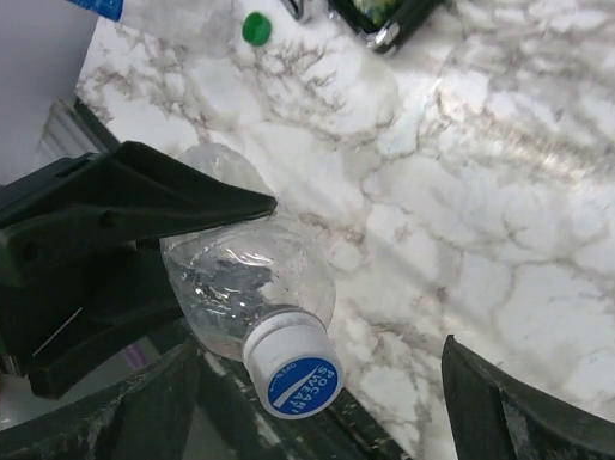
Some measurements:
Suppose the bottle at (253, 283) were placed in the green cap at (257, 29)'s spot. Would it appear larger in the camera image than it does now?
=> no
Suppose a depth sensor's output is colored so far things are bright and near things are dark. Which of the green cap at (257, 29) or the bottle at (253, 283) shows up brighter?
=> the green cap
Ranked by vertical place in the image, with rank 1 nearest the top edge, which of the bottle at (253, 283) or the white cap at (290, 355) has the lower-numbered rank?
=> the bottle
